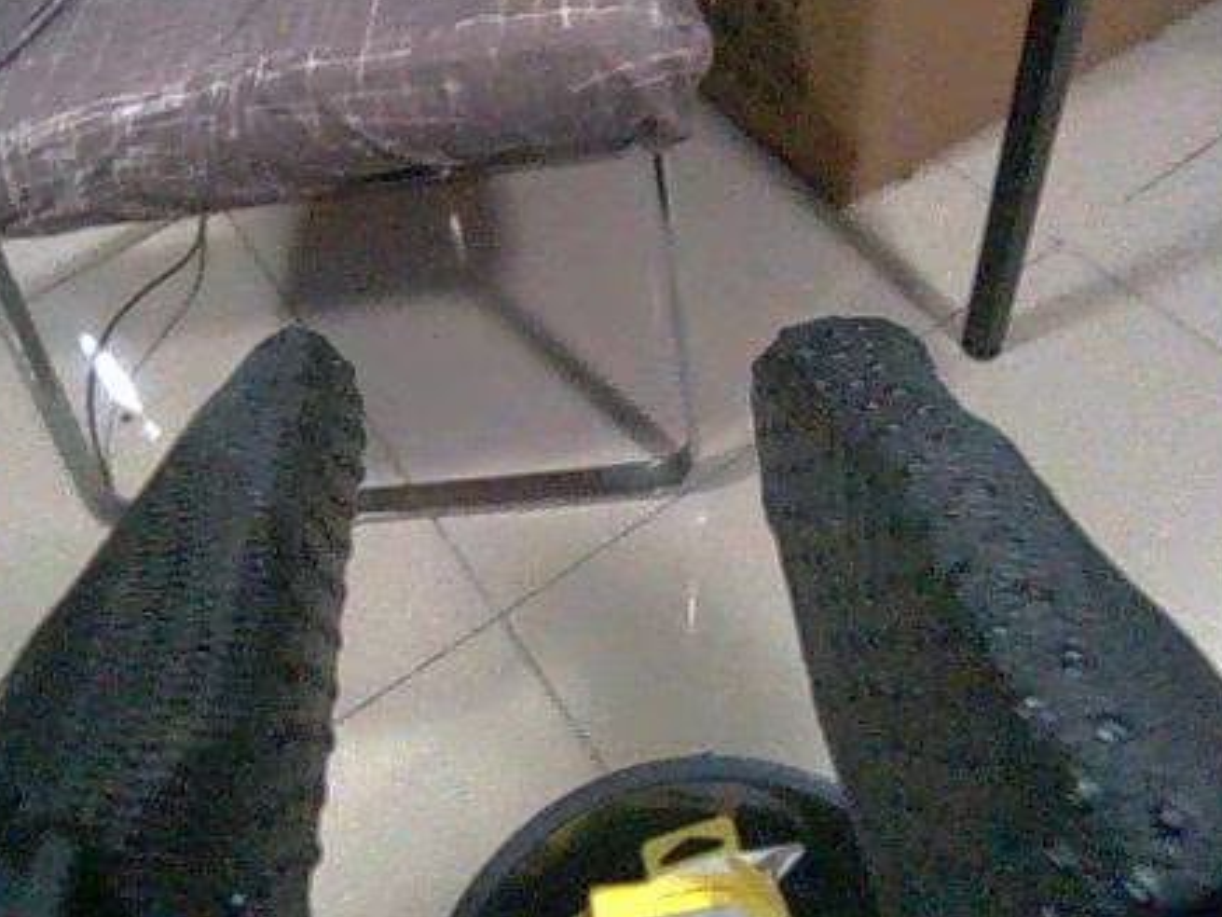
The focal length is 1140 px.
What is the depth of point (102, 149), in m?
0.575
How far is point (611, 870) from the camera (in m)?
0.523
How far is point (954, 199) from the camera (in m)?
0.933
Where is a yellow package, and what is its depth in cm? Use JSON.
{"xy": [708, 907], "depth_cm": 50.1}
